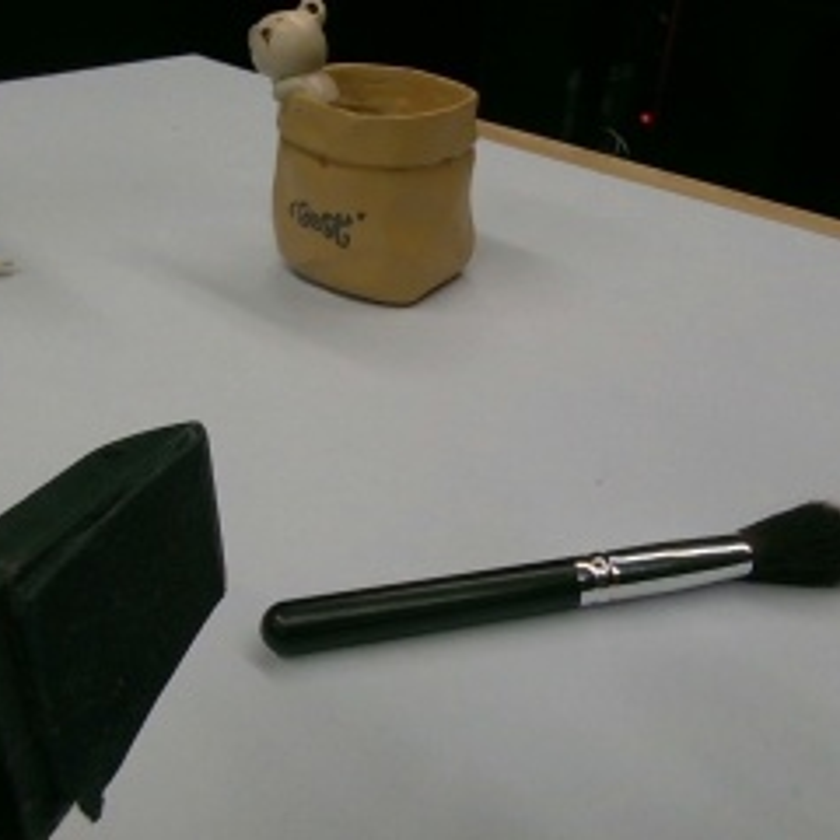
<question>The tan bag-shaped holder width? In centimeters, please.</question>
<answer>Approximately 7.7 cm.</answer>
<question>For this photo, is the tan bag-shaped holder or the black makeup brush closer to the camera?</question>
<answer>The black makeup brush.</answer>
